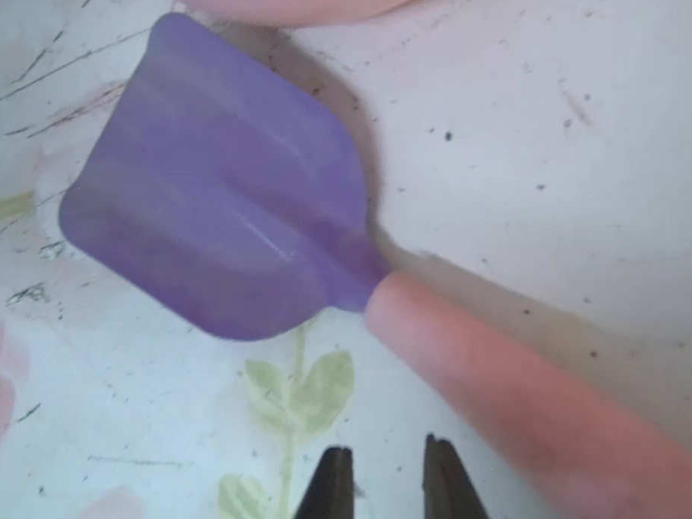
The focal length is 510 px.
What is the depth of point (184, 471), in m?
0.153
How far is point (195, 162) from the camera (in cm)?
14.9
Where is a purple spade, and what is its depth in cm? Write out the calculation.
Position in the image: (215, 199)
Edges: (168, 306), (307, 94)
Size in pixels = √((307 − 168)² + (306 − 94)²) = 254 px
Real size ≈ 7.3 cm
Depth = focal length × real size ÷ size in pixels = 510 × 7.3 ÷ 254 = 14.7 cm
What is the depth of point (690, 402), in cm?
11.4
